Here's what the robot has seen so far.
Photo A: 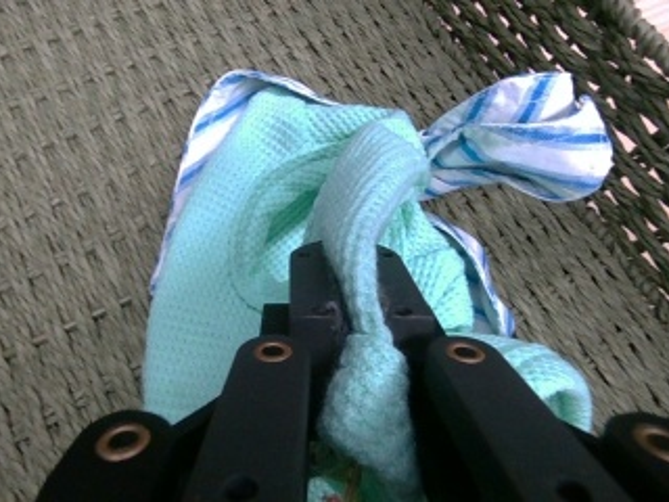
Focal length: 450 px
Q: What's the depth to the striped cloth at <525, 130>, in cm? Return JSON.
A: {"value_cm": 12.8}
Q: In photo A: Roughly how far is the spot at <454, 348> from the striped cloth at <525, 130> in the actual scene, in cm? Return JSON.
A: {"value_cm": 7.9}
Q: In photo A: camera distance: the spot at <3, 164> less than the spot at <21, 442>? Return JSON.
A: {"value": false}
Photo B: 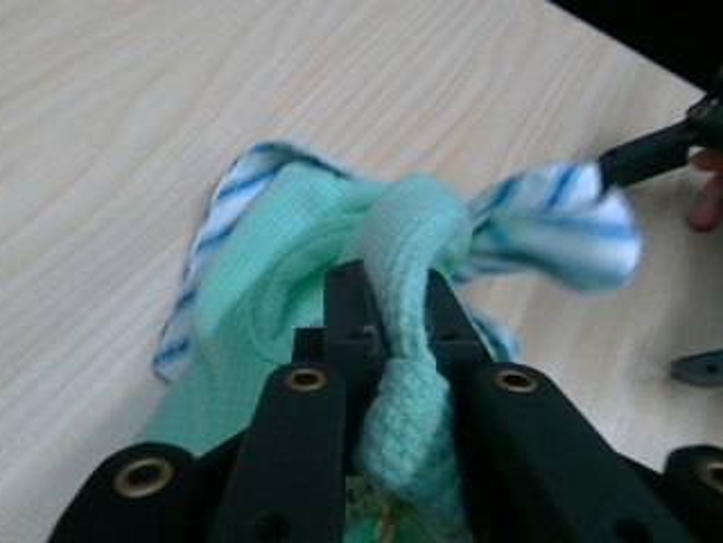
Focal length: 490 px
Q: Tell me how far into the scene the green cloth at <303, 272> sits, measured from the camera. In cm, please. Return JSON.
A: {"value_cm": 15.3}
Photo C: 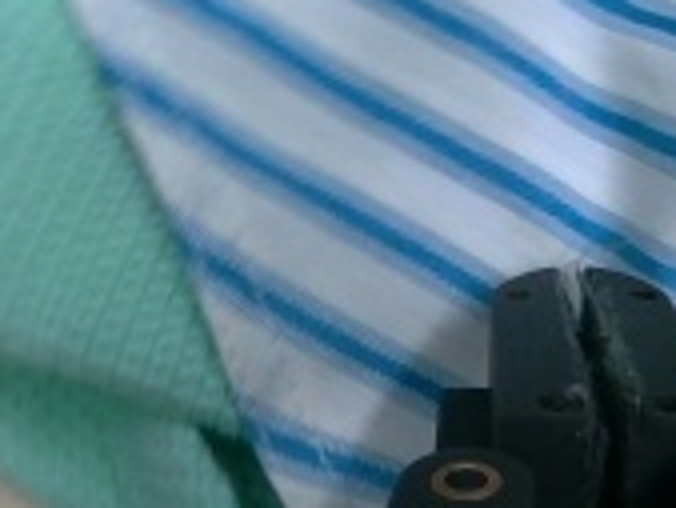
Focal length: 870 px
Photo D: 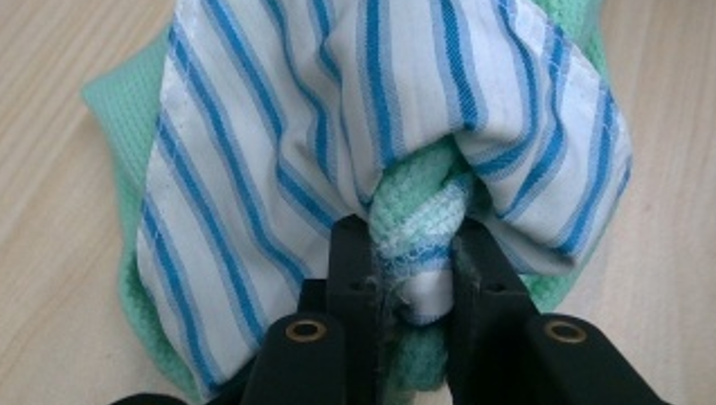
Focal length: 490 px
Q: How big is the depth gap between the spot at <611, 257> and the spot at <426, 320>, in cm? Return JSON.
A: {"value_cm": 6.5}
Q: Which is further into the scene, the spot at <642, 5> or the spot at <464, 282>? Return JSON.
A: {"value": "spot at <642, 5>"}
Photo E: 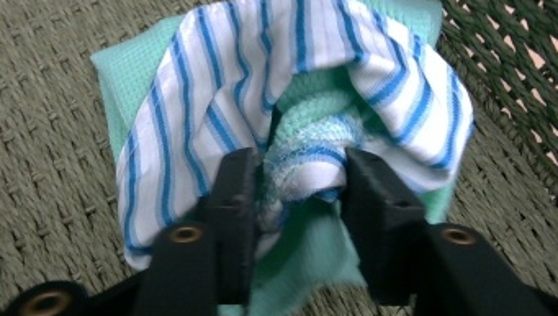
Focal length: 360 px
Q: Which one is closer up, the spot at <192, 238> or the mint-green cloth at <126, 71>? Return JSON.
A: {"value": "spot at <192, 238>"}
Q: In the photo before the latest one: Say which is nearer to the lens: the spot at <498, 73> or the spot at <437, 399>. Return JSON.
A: {"value": "spot at <498, 73>"}
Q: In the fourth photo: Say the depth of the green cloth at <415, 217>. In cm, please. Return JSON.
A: {"value_cm": 9.0}
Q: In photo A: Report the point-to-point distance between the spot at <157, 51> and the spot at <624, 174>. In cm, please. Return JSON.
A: {"value_cm": 19.7}
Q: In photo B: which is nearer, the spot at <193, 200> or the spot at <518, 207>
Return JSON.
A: {"value": "spot at <518, 207>"}
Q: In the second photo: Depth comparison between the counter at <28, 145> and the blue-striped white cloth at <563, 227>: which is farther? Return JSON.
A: {"value": "counter"}
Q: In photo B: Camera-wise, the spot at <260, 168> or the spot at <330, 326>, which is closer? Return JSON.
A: {"value": "spot at <330, 326>"}
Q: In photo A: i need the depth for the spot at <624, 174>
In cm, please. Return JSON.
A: {"value_cm": 17.5}
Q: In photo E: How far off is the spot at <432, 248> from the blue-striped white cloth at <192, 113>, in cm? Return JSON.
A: {"value_cm": 8.4}
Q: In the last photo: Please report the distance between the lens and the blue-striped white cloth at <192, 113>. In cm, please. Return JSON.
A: {"value_cm": 11.9}
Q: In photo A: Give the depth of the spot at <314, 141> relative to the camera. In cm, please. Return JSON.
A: {"value_cm": 15.0}
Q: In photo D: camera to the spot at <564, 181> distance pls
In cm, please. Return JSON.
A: {"value_cm": 9.0}
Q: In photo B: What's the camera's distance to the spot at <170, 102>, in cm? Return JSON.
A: {"value_cm": 20.4}
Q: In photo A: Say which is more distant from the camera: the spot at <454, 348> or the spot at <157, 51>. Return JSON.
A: {"value": "spot at <157, 51>"}
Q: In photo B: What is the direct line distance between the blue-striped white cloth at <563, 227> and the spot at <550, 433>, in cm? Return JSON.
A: {"value_cm": 7.2}
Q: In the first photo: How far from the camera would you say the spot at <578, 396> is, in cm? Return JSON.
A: {"value_cm": 11.3}
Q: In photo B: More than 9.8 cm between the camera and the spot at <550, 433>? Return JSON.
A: {"value": false}
